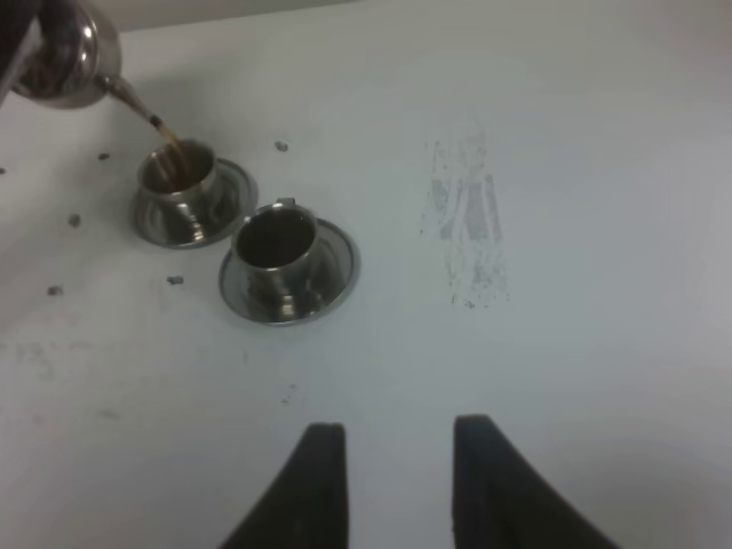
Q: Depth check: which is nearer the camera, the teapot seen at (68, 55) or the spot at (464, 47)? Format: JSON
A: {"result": "teapot seen at (68, 55)"}
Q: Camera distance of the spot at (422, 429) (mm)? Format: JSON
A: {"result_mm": 398}
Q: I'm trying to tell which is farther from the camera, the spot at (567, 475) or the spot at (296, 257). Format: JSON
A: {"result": "spot at (296, 257)"}
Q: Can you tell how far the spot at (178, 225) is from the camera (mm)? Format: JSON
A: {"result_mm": 510}
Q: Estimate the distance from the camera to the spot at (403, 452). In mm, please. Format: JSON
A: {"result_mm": 390}
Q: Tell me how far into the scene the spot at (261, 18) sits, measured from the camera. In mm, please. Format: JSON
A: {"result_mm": 706}
